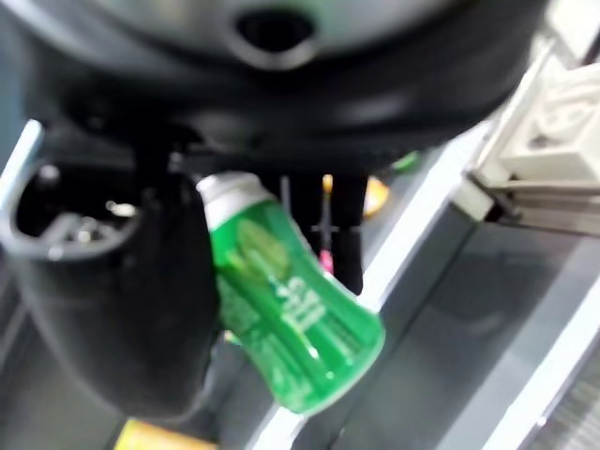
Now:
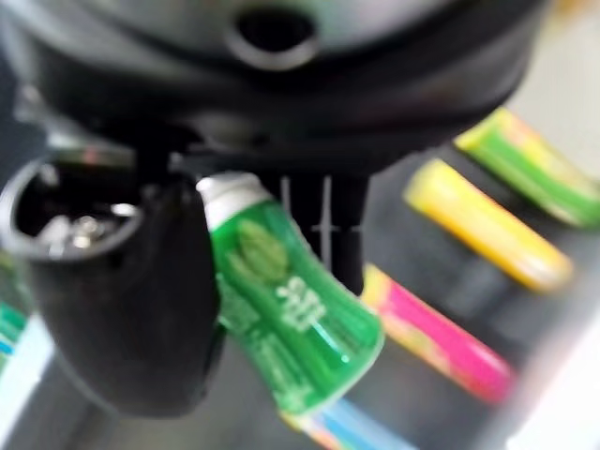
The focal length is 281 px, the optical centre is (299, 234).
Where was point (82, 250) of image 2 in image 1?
on the gripper
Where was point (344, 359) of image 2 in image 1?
moved
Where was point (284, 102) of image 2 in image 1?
on the gripper
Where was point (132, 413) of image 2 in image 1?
on the gripper
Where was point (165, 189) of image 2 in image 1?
on the gripper
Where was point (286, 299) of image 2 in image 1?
moved
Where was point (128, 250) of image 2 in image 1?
on the gripper
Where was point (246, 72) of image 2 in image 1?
on the gripper
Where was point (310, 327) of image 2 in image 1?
moved
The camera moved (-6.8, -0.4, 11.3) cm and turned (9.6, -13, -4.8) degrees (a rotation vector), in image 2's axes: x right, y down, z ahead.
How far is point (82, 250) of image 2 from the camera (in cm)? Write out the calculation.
Match in image 1: it moves with the camera, so can't triangulate
Depth by eye ≈ 4.8 cm
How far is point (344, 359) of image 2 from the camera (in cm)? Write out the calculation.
Match in image 1: it moved, so can't triangulate
Depth by eye ≈ 9.0 cm
